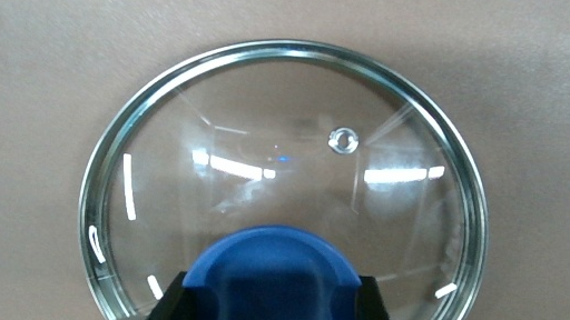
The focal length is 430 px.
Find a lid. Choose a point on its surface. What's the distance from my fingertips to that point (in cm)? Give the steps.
Where the fingertips would meet: at (275, 312), depth ~ 16.4 cm
Lid: at (295, 133), depth ~ 18.3 cm
Forward = object depth - fingertip depth = 18.3 - 16.4 = 1.9 cm
Right of the fingertips ~ 0.7 cm
Down from the fingertips ~ -6.9 cm
Total distance = sqrt(forward**2 + right**2 + down**2) = sqrt(1.9**2 + 0.7**2 + (-6.9)**2) = 7.2 cm
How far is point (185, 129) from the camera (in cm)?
18.2
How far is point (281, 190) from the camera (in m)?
0.189
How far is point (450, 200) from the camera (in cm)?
19.1
